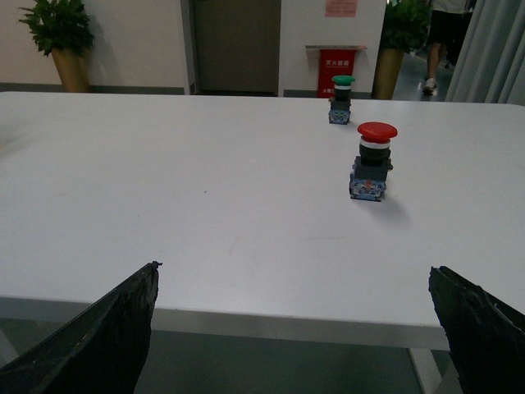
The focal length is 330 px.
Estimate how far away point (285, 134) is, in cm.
52.9
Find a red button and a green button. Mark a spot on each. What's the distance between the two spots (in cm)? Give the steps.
Red button: at (376, 131), depth ≈ 31.2 cm
Green button: at (341, 80), depth ≈ 53.7 cm
Difference in the image plane ≈ 13.5 cm
Depth difference = 53.7 - 31.2 = 22.5 cm
Straight-line distance = sqrt(difference in the image plane^2 + depth difference^2) = sqrt(13.5^2 + 22.5^2) = 26.2 cm
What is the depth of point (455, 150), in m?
0.476
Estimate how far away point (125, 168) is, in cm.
41.9
